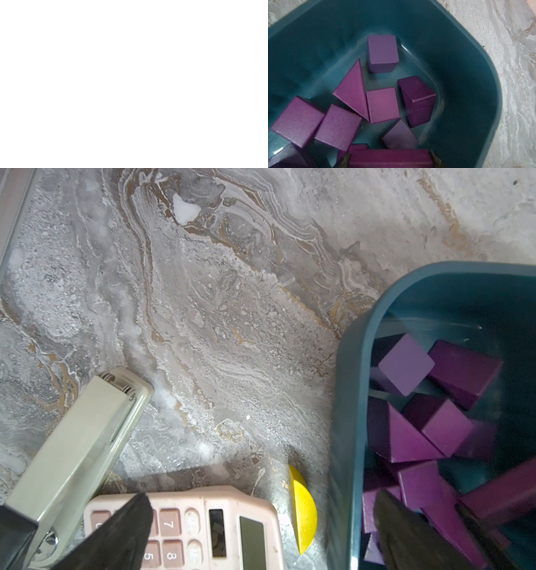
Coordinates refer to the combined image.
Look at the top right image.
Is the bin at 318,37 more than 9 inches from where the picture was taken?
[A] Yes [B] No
B

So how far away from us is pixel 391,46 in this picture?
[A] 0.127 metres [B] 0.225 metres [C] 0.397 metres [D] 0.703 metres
A

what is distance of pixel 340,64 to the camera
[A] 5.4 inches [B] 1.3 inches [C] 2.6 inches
A

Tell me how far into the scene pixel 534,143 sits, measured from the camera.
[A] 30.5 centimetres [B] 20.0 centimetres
B

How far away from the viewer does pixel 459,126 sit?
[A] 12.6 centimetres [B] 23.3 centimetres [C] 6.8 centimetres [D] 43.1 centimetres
A

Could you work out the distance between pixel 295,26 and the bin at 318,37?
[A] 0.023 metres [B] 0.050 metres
A

